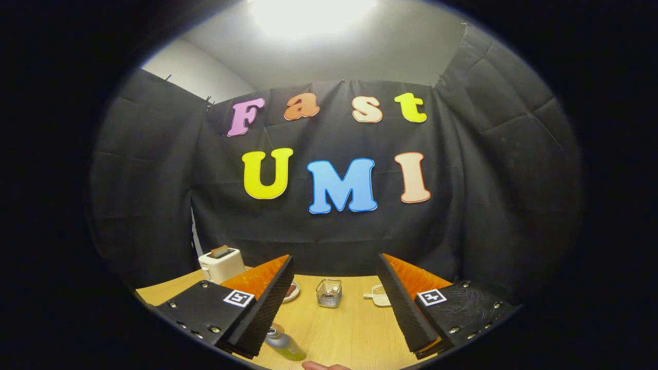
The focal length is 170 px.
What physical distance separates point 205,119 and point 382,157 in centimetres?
142.0

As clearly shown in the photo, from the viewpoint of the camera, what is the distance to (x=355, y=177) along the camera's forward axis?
2.641 ft

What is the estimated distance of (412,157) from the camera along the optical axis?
0.784 m

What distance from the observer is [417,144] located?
2.606ft

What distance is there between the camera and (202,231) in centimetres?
86.2

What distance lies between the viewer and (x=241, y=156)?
0.881m

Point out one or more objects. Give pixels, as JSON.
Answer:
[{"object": "counter", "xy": [349, 329]}]

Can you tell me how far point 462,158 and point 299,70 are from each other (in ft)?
8.770

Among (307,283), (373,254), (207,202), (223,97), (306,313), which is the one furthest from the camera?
(223,97)

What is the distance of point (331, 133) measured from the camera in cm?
84.9

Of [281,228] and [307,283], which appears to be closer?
[307,283]

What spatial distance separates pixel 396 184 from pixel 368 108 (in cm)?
53.0

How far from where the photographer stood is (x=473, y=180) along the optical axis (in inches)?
23.36

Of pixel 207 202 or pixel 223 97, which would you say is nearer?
pixel 207 202

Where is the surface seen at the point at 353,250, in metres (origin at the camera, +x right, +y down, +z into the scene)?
(0.101, 0.328, 0.771)

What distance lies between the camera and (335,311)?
1.355 ft

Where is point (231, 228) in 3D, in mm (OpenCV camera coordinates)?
(-601, 248, 844)

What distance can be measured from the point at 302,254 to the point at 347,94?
1095mm
